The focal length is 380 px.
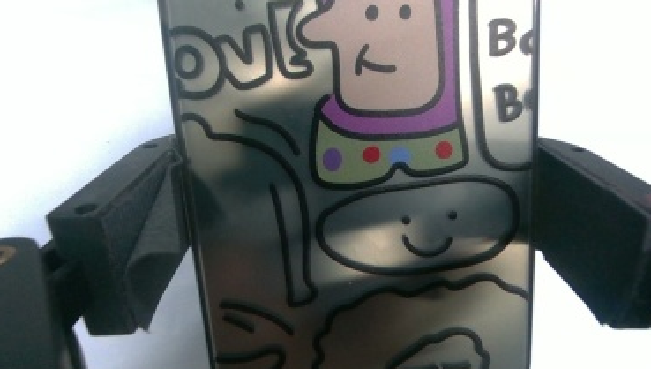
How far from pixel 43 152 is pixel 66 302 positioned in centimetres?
9.3

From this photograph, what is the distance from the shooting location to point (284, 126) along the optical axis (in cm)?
7.9

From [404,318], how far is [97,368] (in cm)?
8.9

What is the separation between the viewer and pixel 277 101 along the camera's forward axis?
0.078m

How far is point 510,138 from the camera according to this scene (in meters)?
0.080

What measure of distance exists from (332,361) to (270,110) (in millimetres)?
55

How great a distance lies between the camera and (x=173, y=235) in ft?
0.260

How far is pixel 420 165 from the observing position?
0.081 metres

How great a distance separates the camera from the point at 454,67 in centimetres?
7.8

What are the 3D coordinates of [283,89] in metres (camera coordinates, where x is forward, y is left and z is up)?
(0.077, 0.008, 0.019)

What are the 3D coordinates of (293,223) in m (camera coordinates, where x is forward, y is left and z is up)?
(0.081, 0.007, -0.008)

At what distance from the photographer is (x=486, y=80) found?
78 mm

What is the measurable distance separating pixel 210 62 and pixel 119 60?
98 millimetres

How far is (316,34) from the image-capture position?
0.076 meters

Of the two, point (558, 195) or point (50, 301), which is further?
point (558, 195)

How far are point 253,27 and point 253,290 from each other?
0.053 meters

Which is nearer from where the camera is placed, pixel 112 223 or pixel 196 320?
pixel 112 223

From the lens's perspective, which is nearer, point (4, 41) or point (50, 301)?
point (50, 301)

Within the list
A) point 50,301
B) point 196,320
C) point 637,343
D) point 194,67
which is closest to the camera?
point 50,301

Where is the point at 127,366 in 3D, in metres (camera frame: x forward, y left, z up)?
(0.113, 0.057, -0.053)

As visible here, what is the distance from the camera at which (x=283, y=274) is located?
8.1cm

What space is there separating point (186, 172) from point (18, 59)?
0.114 m

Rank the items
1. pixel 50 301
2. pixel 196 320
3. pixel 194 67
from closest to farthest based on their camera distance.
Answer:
1. pixel 50 301
2. pixel 194 67
3. pixel 196 320
